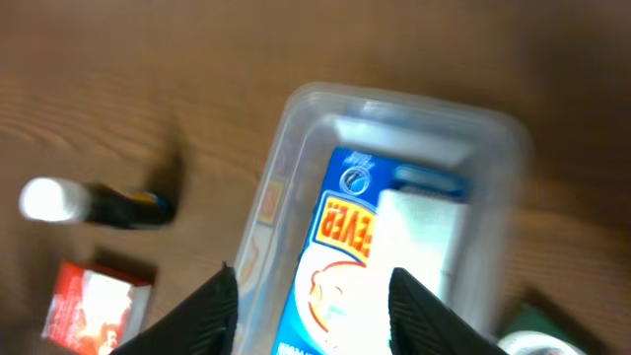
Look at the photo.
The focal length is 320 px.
Starting from the centre of the picture, which direction leads away from the white cap at [55, 200], right or left?
Right
To close the horizontal gap between the white cap at [55, 200] and the gripper by moving only the white cap at [55, 200], should it be shifted left or right?
Right
